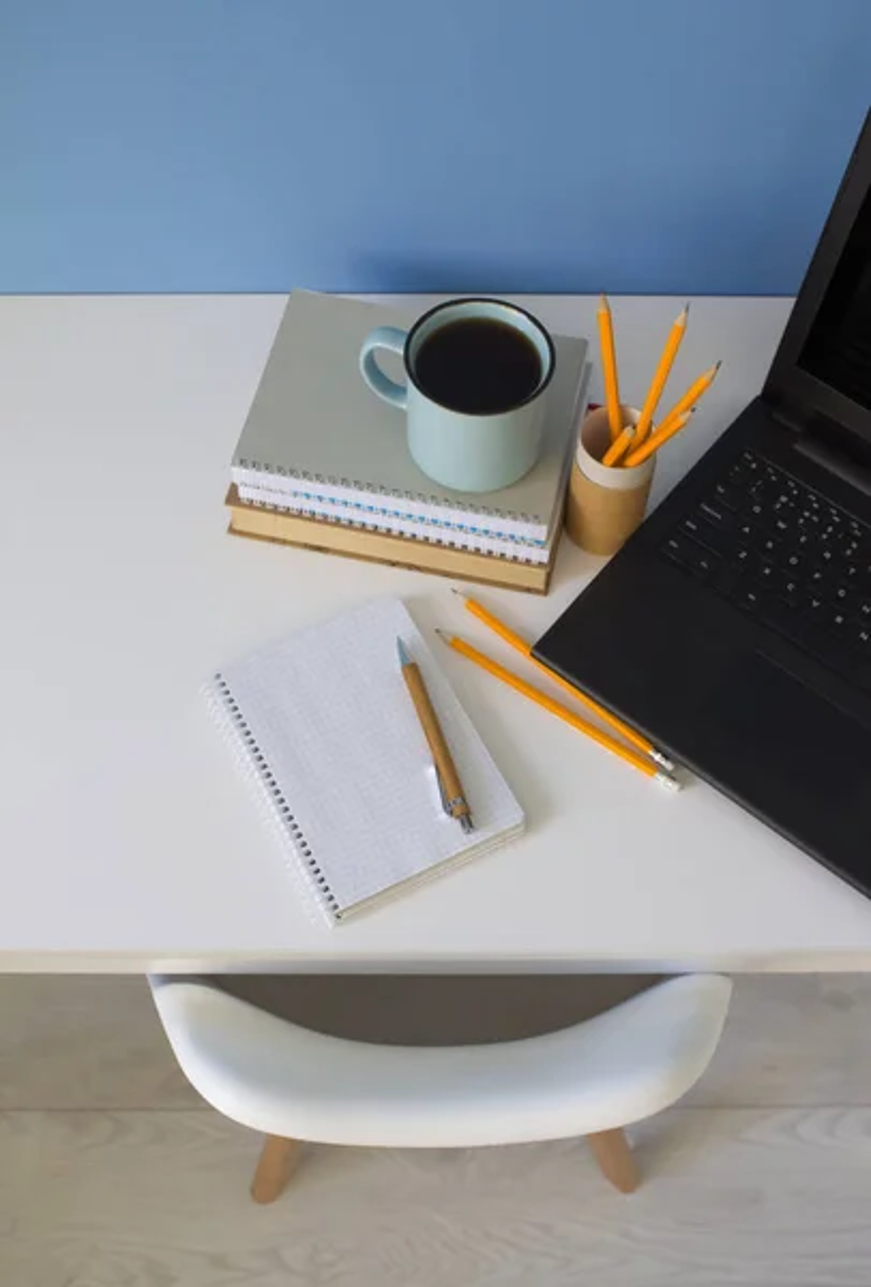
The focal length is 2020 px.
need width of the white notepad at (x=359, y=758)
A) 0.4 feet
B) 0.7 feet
A

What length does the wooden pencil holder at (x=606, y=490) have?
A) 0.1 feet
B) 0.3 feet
B

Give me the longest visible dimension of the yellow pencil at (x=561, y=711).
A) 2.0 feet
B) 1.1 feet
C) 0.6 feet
C

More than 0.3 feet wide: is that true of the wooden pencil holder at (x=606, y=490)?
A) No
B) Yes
A

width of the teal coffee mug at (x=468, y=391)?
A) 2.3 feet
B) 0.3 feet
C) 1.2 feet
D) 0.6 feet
B

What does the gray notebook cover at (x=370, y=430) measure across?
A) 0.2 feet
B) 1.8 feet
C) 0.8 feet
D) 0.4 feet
D

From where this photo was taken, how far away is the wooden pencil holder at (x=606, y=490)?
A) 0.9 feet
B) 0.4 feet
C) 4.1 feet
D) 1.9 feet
C

